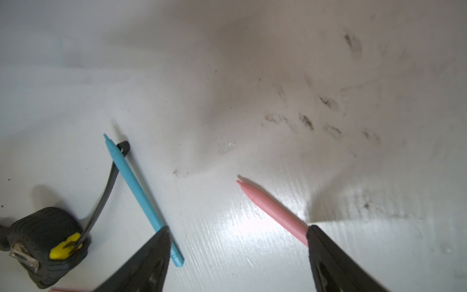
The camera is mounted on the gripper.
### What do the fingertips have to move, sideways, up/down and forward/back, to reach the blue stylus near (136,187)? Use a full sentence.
To touch the blue stylus near (136,187), the robot must shift its gripper 3.0 inches left, 0.1 inches up and 1.4 inches forward.

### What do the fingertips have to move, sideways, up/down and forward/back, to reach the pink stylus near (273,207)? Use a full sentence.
To touch the pink stylus near (273,207), the robot must shift its gripper 0.9 inches right, 0.3 inches up and 0.5 inches forward.

